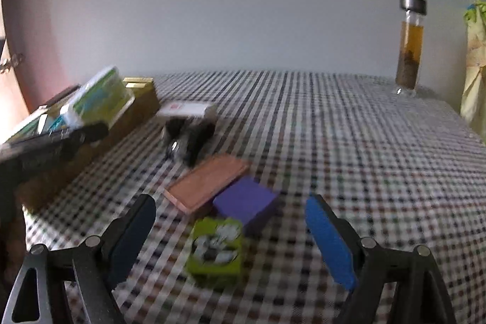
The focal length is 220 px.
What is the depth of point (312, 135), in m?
0.252
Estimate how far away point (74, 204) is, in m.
0.184
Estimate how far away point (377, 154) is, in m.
0.209
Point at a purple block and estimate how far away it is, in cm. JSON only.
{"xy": [245, 201], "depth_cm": 15.8}
